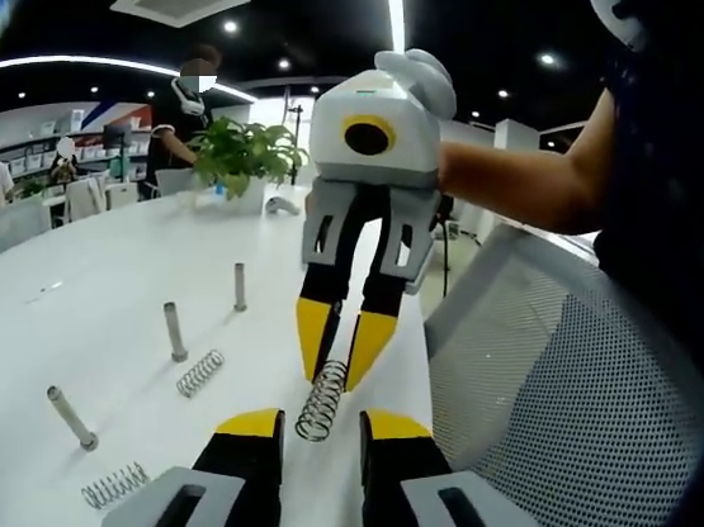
**Need the closer of pixel (157, 376) and the spring at (320, 399) to the camera.**
The spring at (320, 399)

**Using depth, how far is pixel (396, 185) from the spring at (320, 399)?**
13.3 cm

**the depth at pixel (483, 253)?**
30.2 cm

**Find the depth of pixel (396, 185).**
16.4 cm

**Report the depth value at pixel (269, 436).**
7.7 cm

**Can you measure pixel (349, 72) to pixel (157, 376)?**
490.7 cm

